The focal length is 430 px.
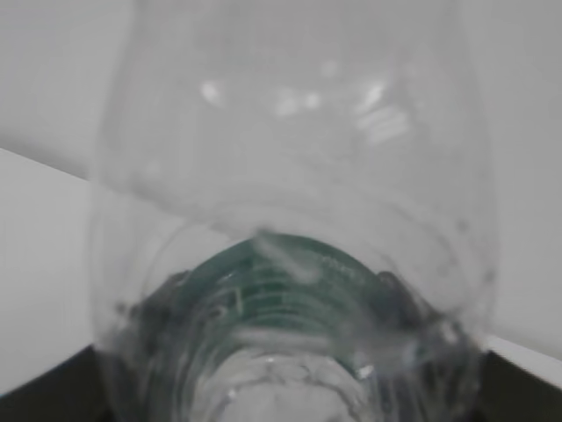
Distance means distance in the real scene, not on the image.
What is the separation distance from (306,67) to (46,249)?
0.301 metres

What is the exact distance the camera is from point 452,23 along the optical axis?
337 mm

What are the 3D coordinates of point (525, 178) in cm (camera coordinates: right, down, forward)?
(20.5, -1.4, 36.7)

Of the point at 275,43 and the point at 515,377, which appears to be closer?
the point at 515,377

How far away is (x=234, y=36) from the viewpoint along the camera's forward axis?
1.184 ft

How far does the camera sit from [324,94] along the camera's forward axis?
0.365 metres

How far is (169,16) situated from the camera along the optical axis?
362 mm

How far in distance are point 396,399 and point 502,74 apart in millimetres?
313

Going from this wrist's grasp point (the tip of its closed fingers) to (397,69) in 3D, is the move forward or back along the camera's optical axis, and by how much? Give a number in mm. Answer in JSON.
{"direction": "forward", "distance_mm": 237}

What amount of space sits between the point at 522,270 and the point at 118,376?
418 mm

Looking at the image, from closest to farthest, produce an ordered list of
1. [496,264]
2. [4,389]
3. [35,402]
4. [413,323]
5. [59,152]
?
[35,402] < [413,323] < [4,389] < [496,264] < [59,152]

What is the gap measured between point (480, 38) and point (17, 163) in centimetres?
54.4

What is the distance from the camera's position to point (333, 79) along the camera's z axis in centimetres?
36.5

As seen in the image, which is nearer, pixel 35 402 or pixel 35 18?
pixel 35 402

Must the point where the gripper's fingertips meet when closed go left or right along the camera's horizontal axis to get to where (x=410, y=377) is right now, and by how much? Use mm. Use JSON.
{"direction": "right", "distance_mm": 27}

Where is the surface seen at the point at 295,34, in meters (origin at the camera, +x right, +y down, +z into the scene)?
(0.010, -0.134, 0.360)

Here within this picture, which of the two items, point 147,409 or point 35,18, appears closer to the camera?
point 147,409

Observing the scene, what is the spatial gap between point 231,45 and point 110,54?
0.165 meters

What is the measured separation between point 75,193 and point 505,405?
53.2 centimetres

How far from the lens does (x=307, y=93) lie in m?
0.366

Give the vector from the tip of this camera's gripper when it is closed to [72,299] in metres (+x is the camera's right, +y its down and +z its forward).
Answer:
(-0.179, 0.063, 0.251)

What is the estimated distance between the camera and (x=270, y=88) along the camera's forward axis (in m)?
0.366

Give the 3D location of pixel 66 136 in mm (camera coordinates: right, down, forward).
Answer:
(-263, -72, 528)

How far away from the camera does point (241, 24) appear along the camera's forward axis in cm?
35.8

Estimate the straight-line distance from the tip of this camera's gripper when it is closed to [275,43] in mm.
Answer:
285

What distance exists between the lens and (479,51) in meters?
0.336

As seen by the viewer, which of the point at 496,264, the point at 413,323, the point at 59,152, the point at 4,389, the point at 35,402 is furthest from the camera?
the point at 59,152
